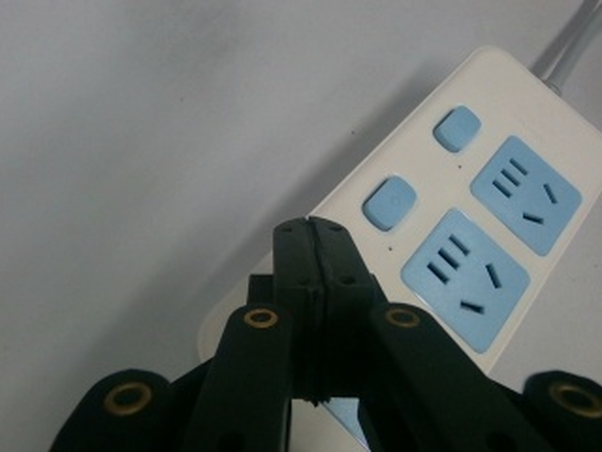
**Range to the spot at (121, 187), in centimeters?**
Its depth is about 14.2cm.

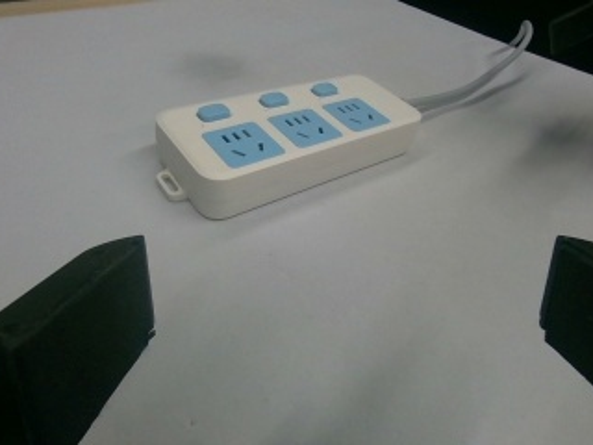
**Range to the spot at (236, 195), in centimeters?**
Its depth is about 20.7cm.

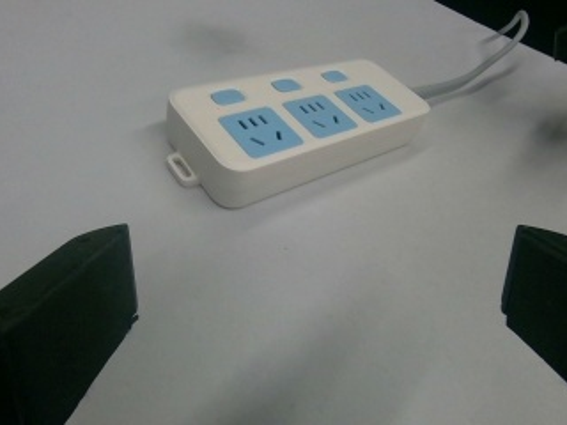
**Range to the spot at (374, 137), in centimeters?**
Its depth is about 23.4cm.

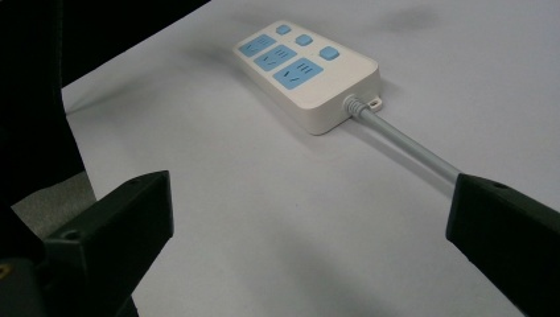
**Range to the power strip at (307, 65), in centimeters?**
Its depth is about 23.8cm.

